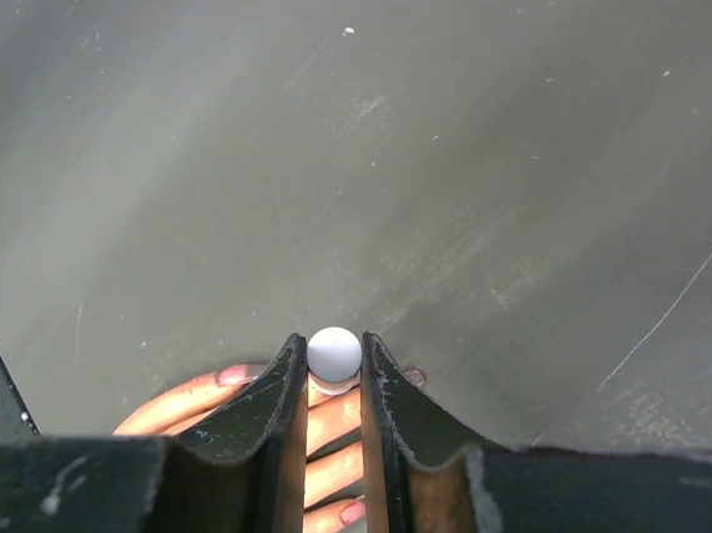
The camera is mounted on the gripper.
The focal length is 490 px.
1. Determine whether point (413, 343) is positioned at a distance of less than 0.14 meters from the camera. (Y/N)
N
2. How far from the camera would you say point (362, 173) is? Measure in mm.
Approximately 209 millimeters.
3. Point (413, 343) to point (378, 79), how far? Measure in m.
About 0.111 meters apart.
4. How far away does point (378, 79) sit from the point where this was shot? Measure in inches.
The depth is 8.1 inches.
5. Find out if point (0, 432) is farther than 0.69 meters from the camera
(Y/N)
N
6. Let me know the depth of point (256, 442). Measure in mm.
I'd say 73 millimeters.
